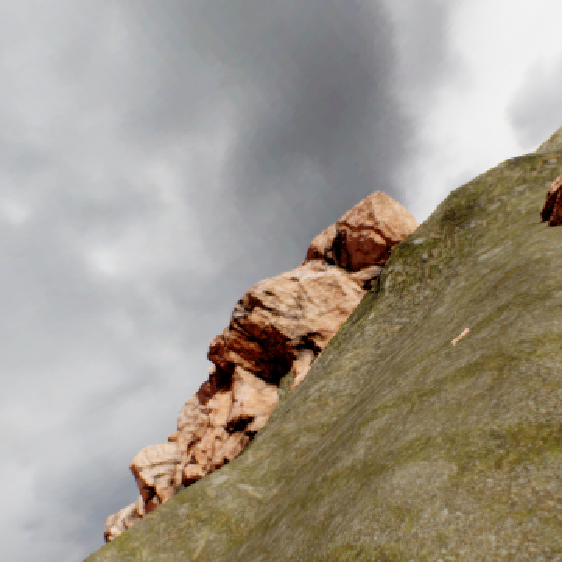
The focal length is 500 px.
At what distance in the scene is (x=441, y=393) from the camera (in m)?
12.7

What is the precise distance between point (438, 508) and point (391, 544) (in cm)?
103

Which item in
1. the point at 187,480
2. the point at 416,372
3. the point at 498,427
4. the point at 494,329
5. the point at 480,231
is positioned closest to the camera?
the point at 498,427

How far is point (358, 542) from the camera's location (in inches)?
335

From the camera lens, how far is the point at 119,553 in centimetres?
1976

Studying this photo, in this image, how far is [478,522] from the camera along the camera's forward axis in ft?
23.6

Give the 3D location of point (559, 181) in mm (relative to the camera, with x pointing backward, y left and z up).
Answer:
(-24175, -13889, 4863)

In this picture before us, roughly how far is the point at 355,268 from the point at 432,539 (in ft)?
150

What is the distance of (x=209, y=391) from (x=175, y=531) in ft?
137

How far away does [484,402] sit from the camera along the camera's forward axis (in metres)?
10.5

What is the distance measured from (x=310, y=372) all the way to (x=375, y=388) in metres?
22.2

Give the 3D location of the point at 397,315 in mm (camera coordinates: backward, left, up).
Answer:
(-33964, -8214, -2507)

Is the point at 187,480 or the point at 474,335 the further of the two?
the point at 187,480

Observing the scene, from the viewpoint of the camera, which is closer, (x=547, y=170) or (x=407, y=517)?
(x=407, y=517)

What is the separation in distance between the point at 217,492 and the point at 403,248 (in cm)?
2769

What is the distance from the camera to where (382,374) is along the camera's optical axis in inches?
888

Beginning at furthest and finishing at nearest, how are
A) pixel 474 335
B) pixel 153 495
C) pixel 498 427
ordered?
pixel 153 495, pixel 474 335, pixel 498 427

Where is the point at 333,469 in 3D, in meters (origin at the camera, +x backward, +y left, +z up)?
(-13.97, -1.57, -5.59)

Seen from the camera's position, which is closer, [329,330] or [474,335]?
[474,335]

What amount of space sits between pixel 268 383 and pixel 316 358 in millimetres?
6332

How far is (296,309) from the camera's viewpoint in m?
51.1

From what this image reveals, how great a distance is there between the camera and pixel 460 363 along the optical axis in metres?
13.9

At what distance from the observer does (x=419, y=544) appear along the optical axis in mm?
7503
